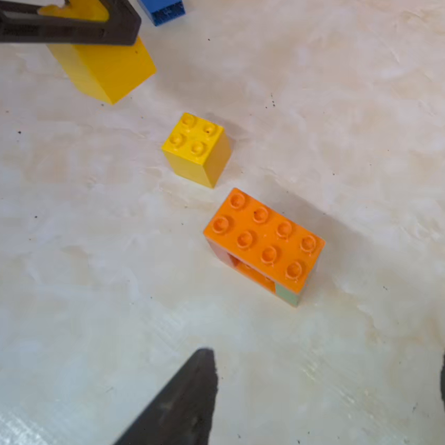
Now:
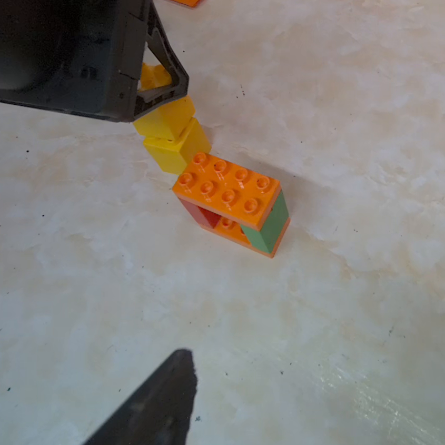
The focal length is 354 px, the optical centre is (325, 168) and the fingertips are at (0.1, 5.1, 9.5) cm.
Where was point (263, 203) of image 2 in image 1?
[306, 267]
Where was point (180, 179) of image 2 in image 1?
[214, 222]
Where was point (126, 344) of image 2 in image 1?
[128, 388]
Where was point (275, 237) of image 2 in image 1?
[304, 289]
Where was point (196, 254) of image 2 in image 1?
[212, 290]
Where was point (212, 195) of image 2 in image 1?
[250, 248]
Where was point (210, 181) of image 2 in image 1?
[248, 231]
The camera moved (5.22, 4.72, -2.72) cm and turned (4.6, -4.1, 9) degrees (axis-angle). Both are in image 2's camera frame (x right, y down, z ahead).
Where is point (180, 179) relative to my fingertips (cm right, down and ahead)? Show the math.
Same point in image 1: (214, 222)
Lens distortion: small
With the camera's turn undone = (214, 222) rotated by (-4.6, 4.1, -9) degrees = (251, 265)
Parallax in y = 265 − 179 = 86 px
Pixels from centre = 265 − 168 = 97 px
Depth = (focal length × move down − pixels from centre × move ahead) ÷ parallax = (354 × 4.72 − 97 × (-2.72)) ÷ 86 = (1670.88 − (-263.84)) ÷ 86 = 1934.72 ÷ 86 = 22.5 cm
Right of the camera = (x − centre x) × depth ÷ focal length = (180 − 325) × 22.5 ÷ 354 = -9.2 cm
Down from the camera = (y − centre y) × depth ÷ focal length = (179 − 168) × 22.5 ÷ 354 = 0.7 cm
Offset = (right, down, depth) − fingertips = (-9.2, 0.7, 22.5) − (0.1, 5.1, 9.5) = (-9.3, -4.4, 13.0) cm
Would closing now pinch that exact spot? no
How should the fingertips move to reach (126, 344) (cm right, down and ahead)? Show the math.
Same point in image 1: (128, 388)
Lens distortion: small
With the camera's turn undone = (128, 388) rotated by (-4.6, 4.1, -9) degrees = (189, 449)
Parallax in y = 449 − 344 = 105 px
Pixels from centre = 449 − 168 = 281 px
Depth = (focal length × move down − pixels from centre × move ahead) ÷ parallax = (354 × 4.72 − 281 × (-2.72)) ÷ 105 = (1670.88 − (-764.32)) ÷ 105 = 2435.2 ÷ 105 = 23.2 cm
Right of the camera ≈ -13.2 cm
Down from the camera ≈ 10.8 cm
Offset = (right, down, depth) − fingertips = (-13.2, 10.8, 23.2) − (0.1, 5.1, 9.5) = (-13.3, 5.7, 13.7) cm
Would closing now pinch that exact spot? no
